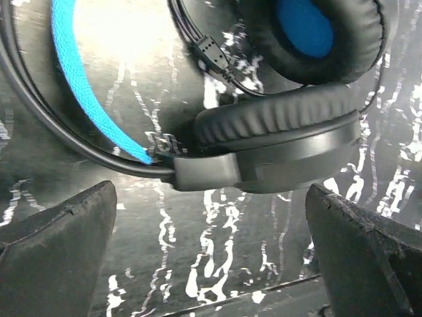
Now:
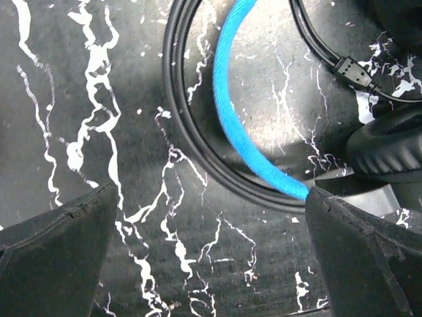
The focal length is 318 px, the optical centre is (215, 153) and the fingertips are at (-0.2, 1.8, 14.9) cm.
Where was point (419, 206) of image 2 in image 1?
[258, 178]
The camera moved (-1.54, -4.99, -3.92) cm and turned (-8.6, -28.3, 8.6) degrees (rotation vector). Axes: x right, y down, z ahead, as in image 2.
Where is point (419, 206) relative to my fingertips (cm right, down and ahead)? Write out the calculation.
Same point in image 1: (258, 178)
Lens distortion: small
With the camera's turn undone = (258, 178) rotated by (8.6, 28.3, -8.6) degrees = (446, 107)
Parallax in y = 107 - 206 = -99 px
Pixels from centre = 107 - 153 = -46 px
Depth = (focal length * move down - pixels from centre * move ahead) / parallax = (318 * (-4.99) - (-46) * (-3.92)) / (-99) = (-1586.82 - 180.32) / (-99) = -1767.14 / (-99) = 17.8 cm
Right of the camera: about 11.6 cm
Down from the camera: about 3.1 cm
From the fingertips = (right, down, depth) - fingertips = (11.6, 3.1, 17.8) - (-0.2, 1.8, 14.9) = (11.8, 1.3, 2.9) cm
Between the fingers? no
